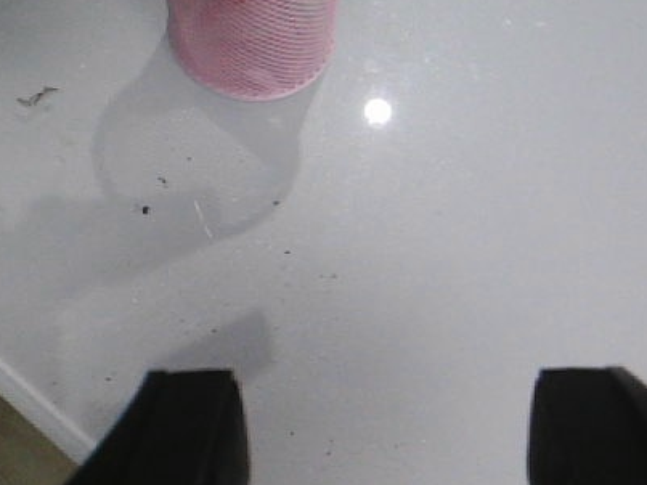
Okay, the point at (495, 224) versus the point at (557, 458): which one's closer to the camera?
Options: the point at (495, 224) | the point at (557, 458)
the point at (557, 458)

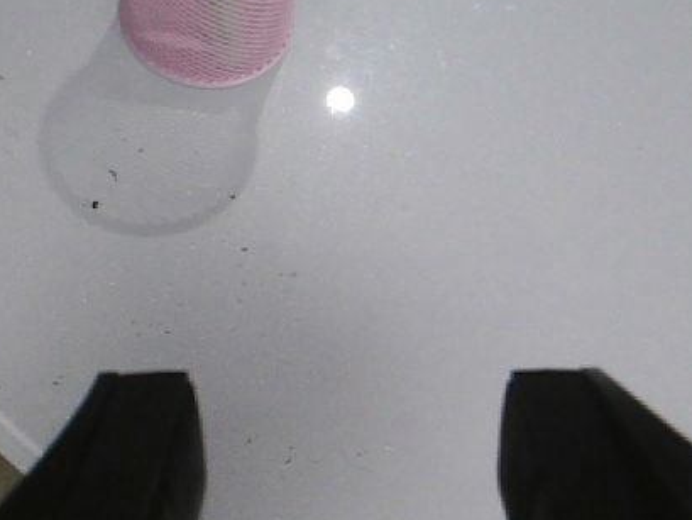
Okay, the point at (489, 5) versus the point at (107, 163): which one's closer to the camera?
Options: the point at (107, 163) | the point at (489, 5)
the point at (107, 163)

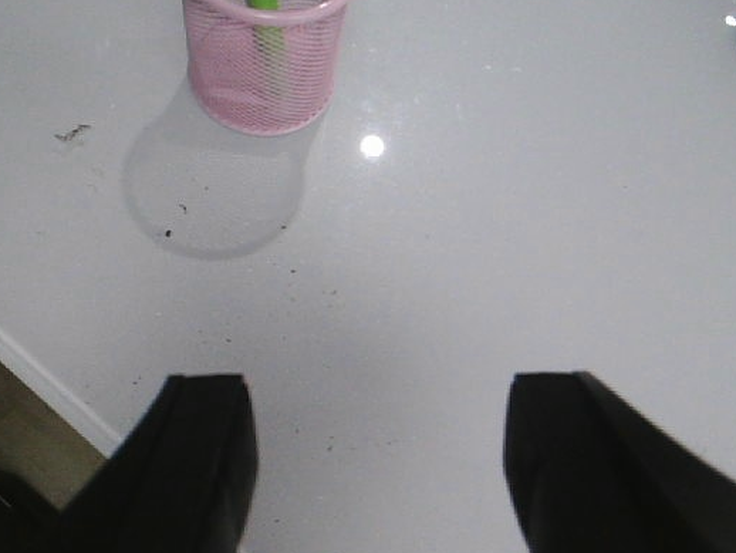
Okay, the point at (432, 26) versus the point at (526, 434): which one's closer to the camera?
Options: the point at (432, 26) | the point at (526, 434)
the point at (526, 434)

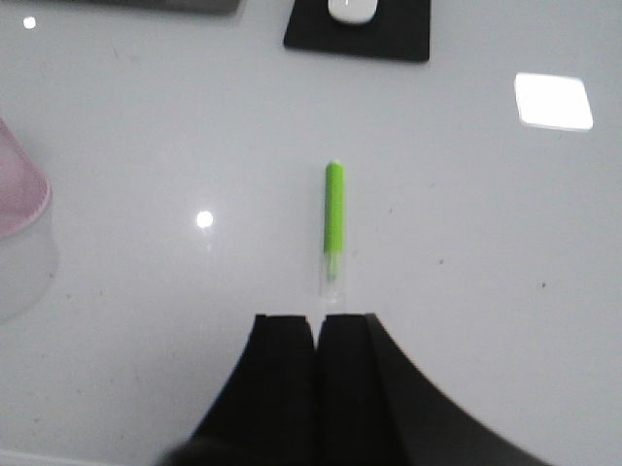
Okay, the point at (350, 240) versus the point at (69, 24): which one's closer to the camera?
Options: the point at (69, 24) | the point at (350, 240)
the point at (350, 240)

